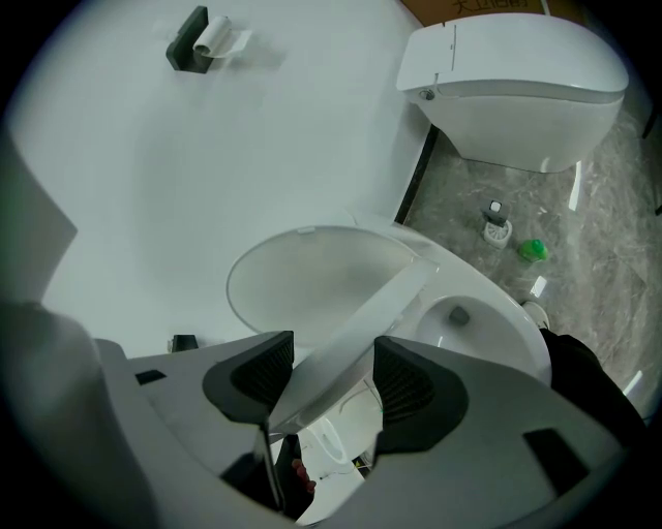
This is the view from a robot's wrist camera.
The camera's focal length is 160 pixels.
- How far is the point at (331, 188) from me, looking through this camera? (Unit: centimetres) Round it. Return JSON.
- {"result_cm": 55}
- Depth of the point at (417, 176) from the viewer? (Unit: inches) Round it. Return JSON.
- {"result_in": 28}
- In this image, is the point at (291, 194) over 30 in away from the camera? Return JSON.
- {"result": false}
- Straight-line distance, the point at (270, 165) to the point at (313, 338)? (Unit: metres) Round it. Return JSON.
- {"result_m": 0.51}
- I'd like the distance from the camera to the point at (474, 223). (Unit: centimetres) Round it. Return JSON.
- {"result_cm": 54}
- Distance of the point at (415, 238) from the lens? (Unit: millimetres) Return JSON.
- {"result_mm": 358}
